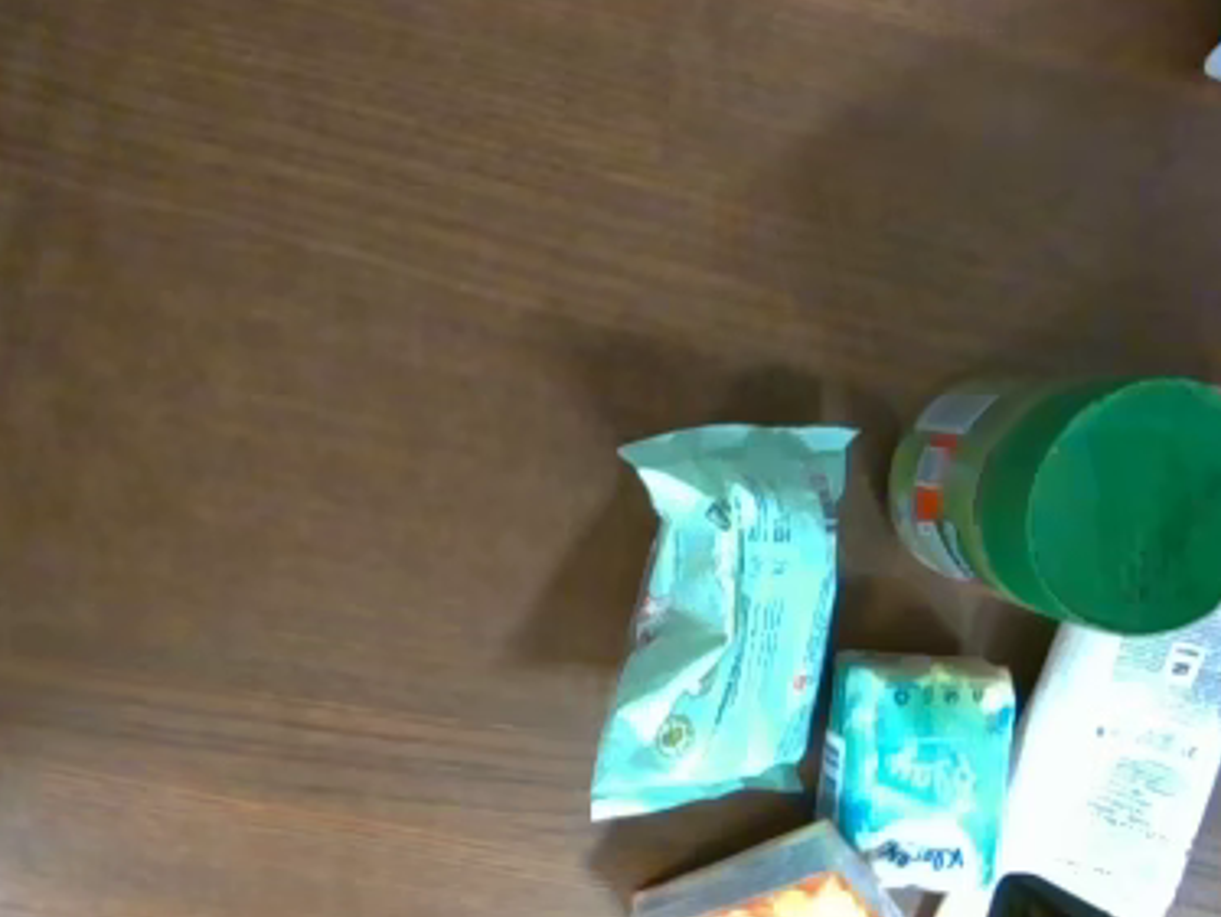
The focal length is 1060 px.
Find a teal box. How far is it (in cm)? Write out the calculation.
Pixel: (922, 709)
Endpoints: (900, 887), (928, 660)
Size in pixels = √((928 − 900)² + (887 − 660)²) = 229 px
True size ≈ 7.5 cm
Distance from the camera = focal length × true size ÷ size in pixels = 1060 × 7.5 ÷ 229 = 34.7 cm
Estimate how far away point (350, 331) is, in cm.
33.1
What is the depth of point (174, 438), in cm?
33.5
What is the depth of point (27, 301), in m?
0.325
